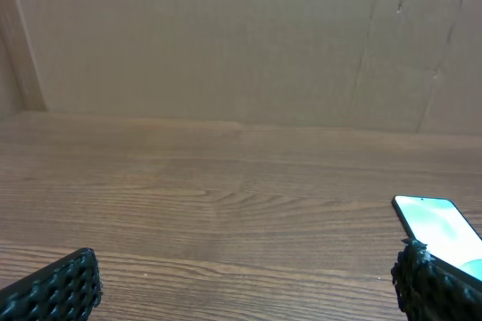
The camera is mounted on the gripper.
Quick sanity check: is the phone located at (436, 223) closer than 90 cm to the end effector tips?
yes

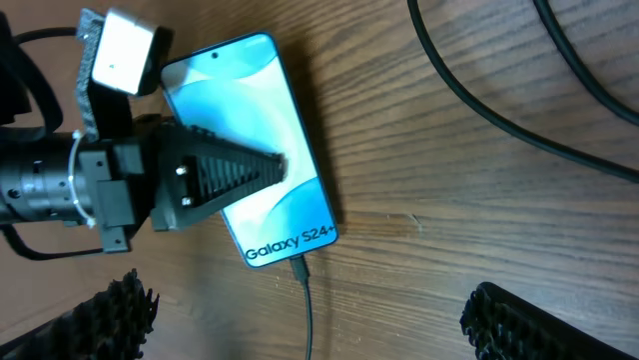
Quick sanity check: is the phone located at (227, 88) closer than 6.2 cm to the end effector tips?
no

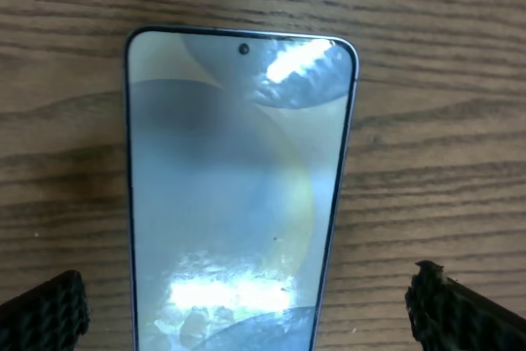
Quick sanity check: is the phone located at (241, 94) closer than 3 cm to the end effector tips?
no

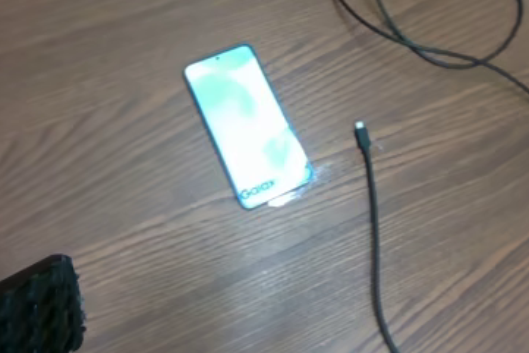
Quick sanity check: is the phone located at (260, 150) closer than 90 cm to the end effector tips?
yes

